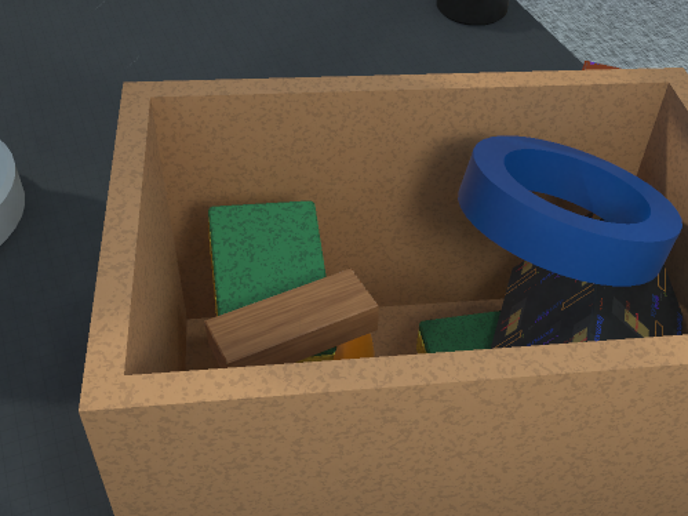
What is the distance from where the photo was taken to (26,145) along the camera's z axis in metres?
0.666

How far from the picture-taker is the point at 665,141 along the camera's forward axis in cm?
45.5

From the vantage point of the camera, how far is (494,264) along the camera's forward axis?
1.752 feet

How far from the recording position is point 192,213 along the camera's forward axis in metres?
0.478

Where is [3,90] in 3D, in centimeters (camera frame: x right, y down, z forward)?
(-28.3, -13.9, 71.8)

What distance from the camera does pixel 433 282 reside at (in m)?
0.540

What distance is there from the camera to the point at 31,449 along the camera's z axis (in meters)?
0.475

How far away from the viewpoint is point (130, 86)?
0.429m

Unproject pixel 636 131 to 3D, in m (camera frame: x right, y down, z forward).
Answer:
(0.165, -0.071, 0.469)

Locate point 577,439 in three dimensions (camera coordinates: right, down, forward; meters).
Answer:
(0.095, 0.074, 0.340)

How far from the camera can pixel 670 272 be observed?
1.496 ft

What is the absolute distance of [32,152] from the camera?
66.0cm
